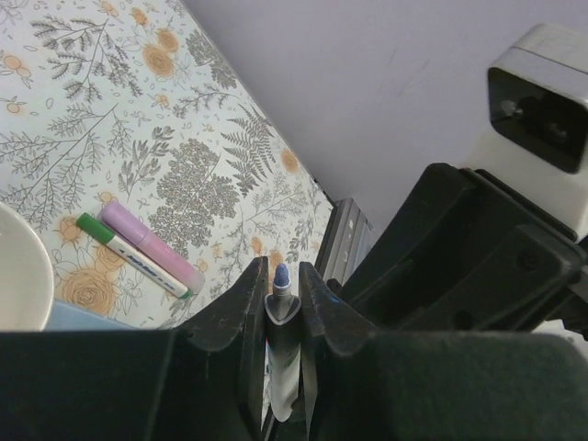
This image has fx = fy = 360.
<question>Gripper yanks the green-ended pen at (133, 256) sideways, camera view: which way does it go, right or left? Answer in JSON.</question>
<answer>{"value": "right"}</answer>
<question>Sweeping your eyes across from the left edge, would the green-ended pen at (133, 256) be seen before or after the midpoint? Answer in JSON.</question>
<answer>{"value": "before"}</answer>
